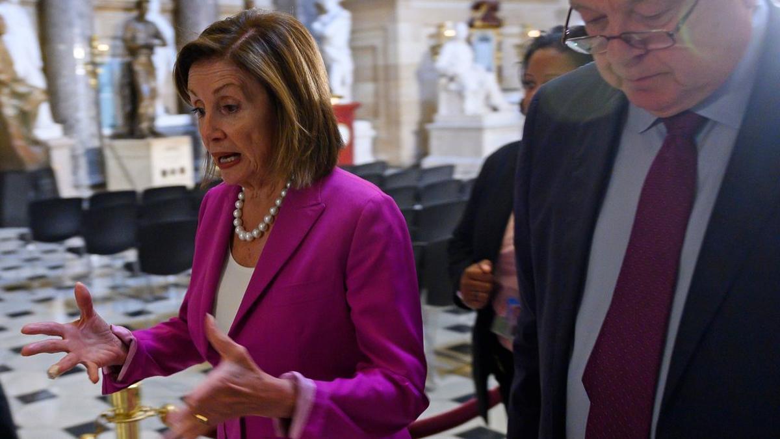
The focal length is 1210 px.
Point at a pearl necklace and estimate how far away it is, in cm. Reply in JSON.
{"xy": [265, 218], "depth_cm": 187.2}
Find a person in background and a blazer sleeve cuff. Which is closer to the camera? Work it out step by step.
Person in background: at (494, 233), depth ≈ 251.4 cm
Blazer sleeve cuff: at (130, 352), depth ≈ 188.8 cm
Compare the depths: 188.8 < 251.4
Closer to the camera: blazer sleeve cuff
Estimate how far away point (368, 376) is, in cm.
173.5
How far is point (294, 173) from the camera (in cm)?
185.0
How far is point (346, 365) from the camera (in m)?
1.810
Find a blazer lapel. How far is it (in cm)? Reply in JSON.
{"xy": [580, 234], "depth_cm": 165.5}
